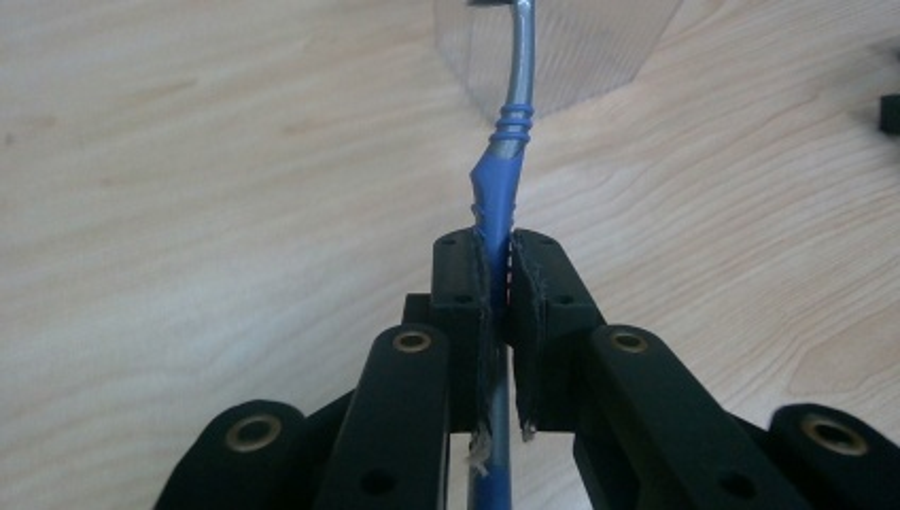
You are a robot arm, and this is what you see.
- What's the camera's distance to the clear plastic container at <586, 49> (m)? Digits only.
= 0.228
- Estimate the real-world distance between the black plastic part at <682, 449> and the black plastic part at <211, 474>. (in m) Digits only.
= 0.063
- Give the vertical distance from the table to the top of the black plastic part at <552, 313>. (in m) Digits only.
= 0.113
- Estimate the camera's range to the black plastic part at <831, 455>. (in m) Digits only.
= 0.063
